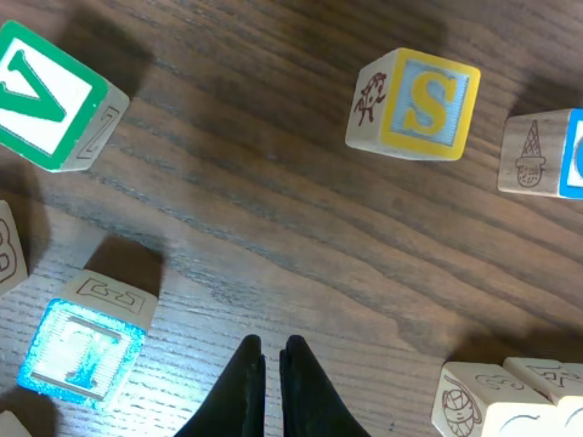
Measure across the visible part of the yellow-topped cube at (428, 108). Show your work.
Real size ≈ 4.0 cm
Edge pixels: (355, 92), (471, 118)
Apparent size = √((471 − 355)² + (118 − 92)²) = 119 px
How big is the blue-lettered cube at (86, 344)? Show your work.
Real size ≈ 3.9 cm
Edge pixels: (63, 399), (114, 281)
Apparent size = √((114 − 63)² + (399 − 281)²) = 129 px
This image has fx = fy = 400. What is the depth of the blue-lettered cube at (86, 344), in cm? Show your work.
Depth = focal length × real size / apparent size = 400 × 3.9 / 129 = 12.1 cm
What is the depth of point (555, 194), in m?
0.136
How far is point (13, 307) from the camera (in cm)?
14.2
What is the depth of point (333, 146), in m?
0.151
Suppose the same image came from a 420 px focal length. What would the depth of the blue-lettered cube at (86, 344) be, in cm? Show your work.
Depth = focal length × real size / apparent size = 420 × 3.9 / 129 = 12.7 cm
